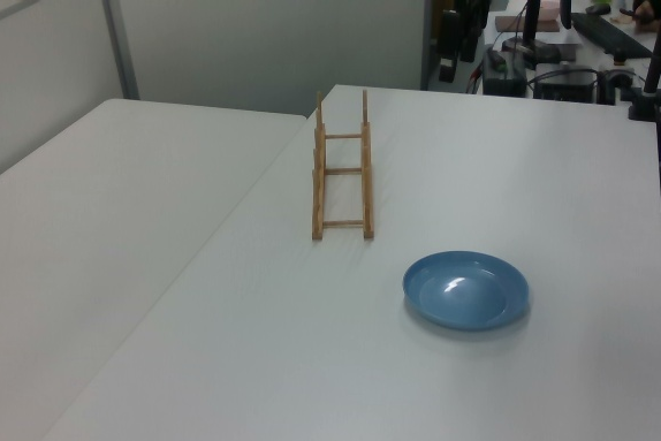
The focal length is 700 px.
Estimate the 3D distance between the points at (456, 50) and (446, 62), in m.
0.023
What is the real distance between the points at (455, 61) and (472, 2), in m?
0.081
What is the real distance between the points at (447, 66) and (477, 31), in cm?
9.6
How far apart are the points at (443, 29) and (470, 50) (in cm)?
13.0
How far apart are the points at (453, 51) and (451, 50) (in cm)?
0.2
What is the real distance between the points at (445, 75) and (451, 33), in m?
0.068
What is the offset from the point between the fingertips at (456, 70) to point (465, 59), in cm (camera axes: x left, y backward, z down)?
-2.1, -2.8, -2.6
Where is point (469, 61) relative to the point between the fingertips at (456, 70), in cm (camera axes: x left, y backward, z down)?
-2.6, -2.7, -2.2
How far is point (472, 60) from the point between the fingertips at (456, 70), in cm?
4.5
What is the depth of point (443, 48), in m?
0.982
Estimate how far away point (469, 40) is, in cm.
107.2
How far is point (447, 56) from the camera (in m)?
0.984
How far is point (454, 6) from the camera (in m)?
0.975
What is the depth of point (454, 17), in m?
0.954
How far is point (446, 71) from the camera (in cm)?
101.2
